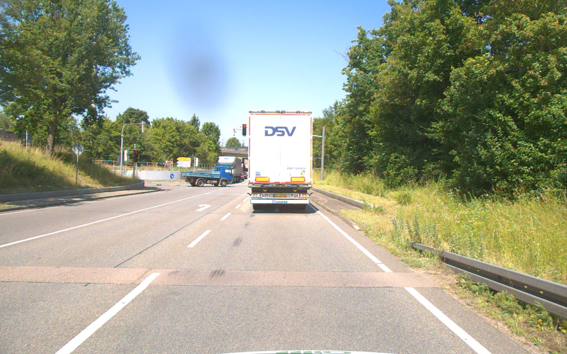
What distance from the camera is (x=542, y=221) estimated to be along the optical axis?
973 centimetres

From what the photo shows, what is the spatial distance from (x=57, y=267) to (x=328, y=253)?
4.77 m

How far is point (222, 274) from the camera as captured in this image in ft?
23.7

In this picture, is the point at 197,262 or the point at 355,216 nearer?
the point at 197,262

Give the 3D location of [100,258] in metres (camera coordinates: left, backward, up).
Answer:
(3.30, -8.40, -1.41)

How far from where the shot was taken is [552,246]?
926 cm

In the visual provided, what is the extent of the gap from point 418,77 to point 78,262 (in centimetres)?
1759

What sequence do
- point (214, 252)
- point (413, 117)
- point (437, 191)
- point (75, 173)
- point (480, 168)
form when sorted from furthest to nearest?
point (75, 173) > point (413, 117) > point (437, 191) > point (480, 168) > point (214, 252)

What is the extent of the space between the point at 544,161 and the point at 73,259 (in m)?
12.2

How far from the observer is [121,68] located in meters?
36.1

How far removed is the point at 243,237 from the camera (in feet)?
38.1

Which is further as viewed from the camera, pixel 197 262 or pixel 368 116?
pixel 368 116

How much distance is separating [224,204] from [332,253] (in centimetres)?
1552

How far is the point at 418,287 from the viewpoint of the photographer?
21.3 ft

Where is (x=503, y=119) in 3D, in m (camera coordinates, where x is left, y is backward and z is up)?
(-6.78, -15.03, 1.63)

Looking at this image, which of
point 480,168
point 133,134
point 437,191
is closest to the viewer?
point 480,168

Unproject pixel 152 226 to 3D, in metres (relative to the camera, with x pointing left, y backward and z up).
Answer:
(3.91, -13.74, -1.43)

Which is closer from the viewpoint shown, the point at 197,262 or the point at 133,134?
the point at 197,262

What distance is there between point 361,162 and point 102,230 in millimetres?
27352

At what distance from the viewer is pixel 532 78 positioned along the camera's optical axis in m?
13.7

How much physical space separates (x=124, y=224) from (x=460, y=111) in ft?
43.6

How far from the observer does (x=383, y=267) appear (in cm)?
801

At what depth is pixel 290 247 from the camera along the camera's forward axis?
32.7 ft
